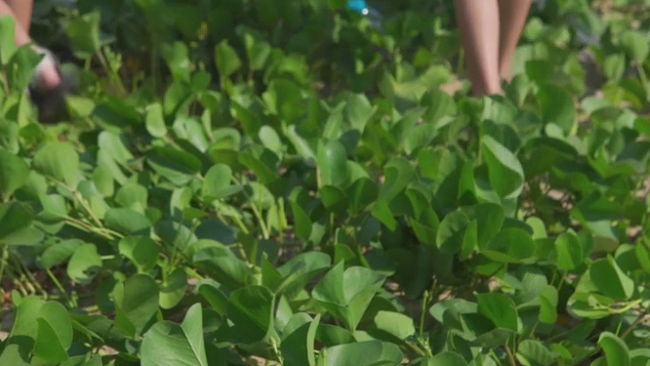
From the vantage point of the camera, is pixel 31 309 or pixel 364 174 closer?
pixel 31 309

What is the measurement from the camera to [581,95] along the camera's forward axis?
11.7ft

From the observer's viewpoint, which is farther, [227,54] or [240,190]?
[227,54]

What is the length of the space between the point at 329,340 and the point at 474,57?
123 centimetres

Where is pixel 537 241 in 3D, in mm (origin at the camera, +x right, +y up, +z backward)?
(357, -98, -2363)

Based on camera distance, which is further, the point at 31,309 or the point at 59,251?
the point at 59,251

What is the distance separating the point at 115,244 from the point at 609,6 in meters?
2.51

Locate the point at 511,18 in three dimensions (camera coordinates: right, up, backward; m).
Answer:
(0.45, 0.40, -3.34)

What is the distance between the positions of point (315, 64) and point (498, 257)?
136 cm

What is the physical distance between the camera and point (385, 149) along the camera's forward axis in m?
2.76

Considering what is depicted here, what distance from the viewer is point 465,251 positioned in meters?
2.33

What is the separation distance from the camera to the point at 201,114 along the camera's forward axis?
10.7ft

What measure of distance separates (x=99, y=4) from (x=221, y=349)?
1.81 m

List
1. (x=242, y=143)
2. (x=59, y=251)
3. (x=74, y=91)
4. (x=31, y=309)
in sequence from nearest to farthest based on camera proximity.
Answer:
(x=31, y=309) → (x=59, y=251) → (x=242, y=143) → (x=74, y=91)

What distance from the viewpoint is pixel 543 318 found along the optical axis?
2.25 m

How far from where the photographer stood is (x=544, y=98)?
114 inches

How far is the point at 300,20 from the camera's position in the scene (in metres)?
3.61

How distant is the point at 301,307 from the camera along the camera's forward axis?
2193 millimetres

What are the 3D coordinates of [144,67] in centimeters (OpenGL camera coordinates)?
(-48, 31, -363)

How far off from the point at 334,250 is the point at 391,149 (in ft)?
1.24

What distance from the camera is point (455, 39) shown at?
3532 millimetres

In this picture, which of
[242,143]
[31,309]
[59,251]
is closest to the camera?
[31,309]

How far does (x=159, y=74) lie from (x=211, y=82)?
14cm
